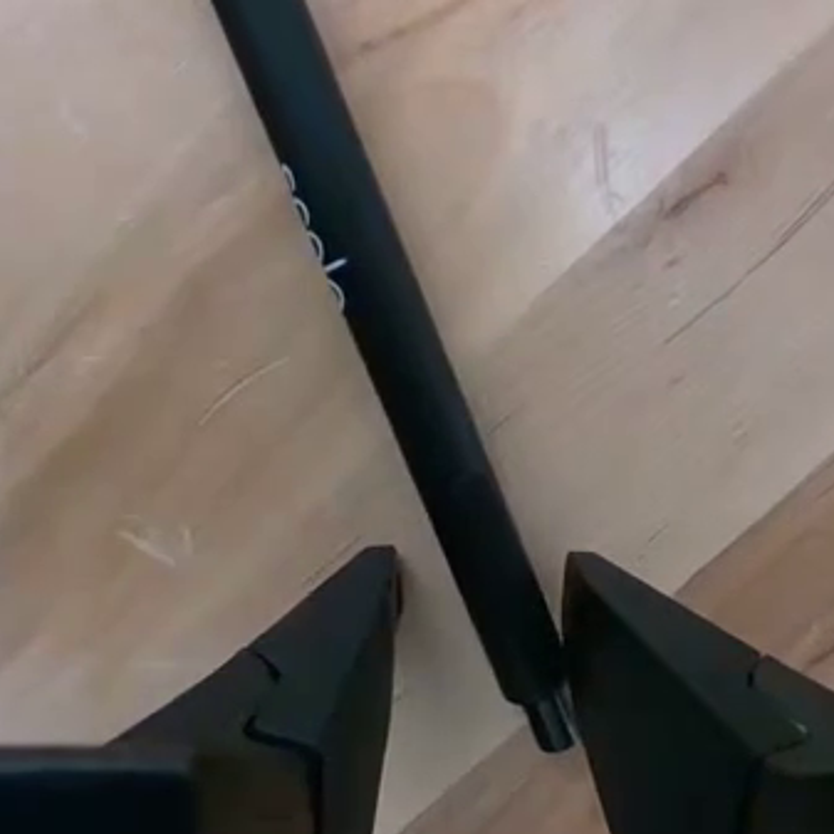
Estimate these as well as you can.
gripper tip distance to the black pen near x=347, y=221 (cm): 5.2
